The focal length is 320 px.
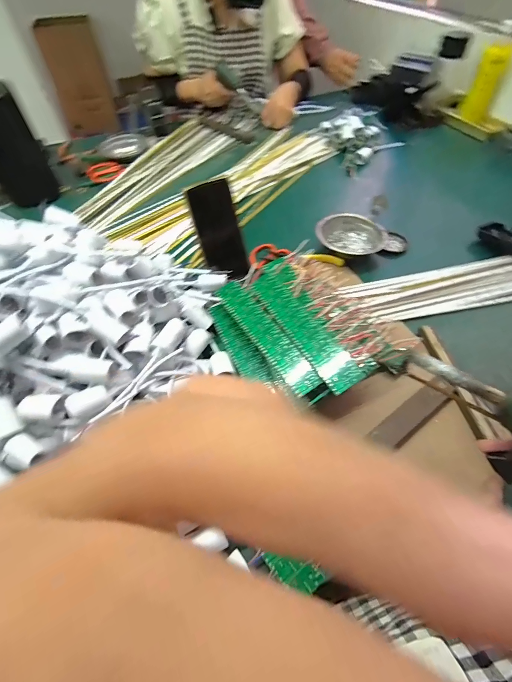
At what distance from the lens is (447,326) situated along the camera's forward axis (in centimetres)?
51.4

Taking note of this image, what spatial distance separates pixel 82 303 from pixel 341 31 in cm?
146.7

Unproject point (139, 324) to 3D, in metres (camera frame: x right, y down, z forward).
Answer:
(-0.150, -0.021, 0.415)

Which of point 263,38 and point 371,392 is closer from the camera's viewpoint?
point 371,392

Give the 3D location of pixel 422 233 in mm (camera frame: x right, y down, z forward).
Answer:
(510, -328, 983)

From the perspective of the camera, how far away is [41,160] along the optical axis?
27.83 inches

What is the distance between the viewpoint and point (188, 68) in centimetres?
94.9

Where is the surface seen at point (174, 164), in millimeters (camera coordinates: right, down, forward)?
(-207, -450, 818)

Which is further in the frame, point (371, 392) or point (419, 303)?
point (419, 303)

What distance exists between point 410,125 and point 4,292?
1087 mm

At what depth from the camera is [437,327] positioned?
20.34 inches

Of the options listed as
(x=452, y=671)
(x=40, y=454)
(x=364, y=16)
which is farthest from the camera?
(x=364, y=16)

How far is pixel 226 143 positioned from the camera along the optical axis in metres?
0.875

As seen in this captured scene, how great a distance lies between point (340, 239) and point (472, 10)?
32.88 inches

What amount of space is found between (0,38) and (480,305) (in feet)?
7.008

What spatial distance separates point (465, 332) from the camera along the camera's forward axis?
50.5cm

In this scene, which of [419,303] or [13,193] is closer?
[419,303]

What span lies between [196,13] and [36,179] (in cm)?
66.9

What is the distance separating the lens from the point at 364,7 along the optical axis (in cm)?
111.1

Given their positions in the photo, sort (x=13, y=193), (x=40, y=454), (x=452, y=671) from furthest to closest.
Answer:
(x=13, y=193), (x=40, y=454), (x=452, y=671)

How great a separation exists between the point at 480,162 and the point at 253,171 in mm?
570

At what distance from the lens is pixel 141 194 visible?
0.765 meters

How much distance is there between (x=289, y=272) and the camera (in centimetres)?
46.1
